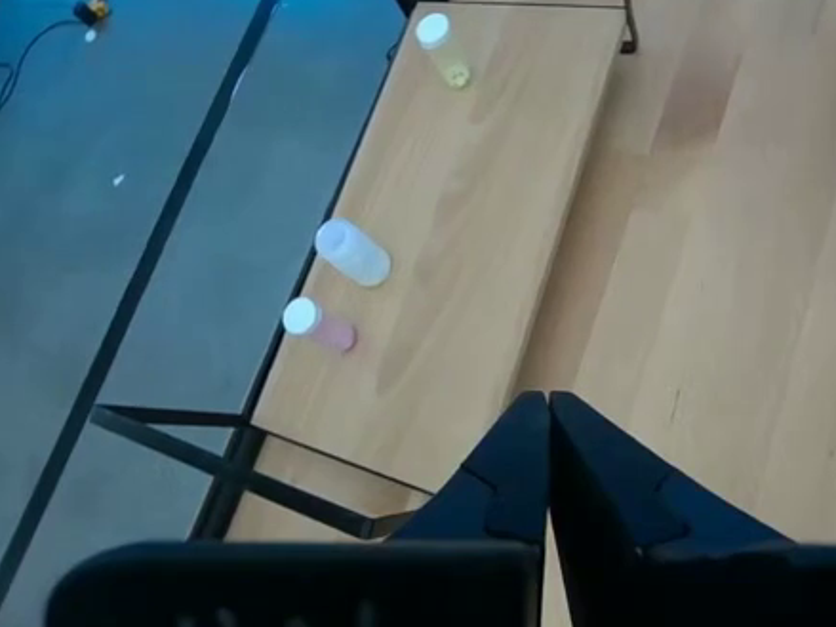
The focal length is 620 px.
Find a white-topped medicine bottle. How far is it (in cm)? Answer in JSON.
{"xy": [433, 31], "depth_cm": 46.9}
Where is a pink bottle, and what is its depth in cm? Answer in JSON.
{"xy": [315, 324], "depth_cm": 43.5}
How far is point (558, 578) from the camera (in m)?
0.432
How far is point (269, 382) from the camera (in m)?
0.499
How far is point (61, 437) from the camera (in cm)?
178.5
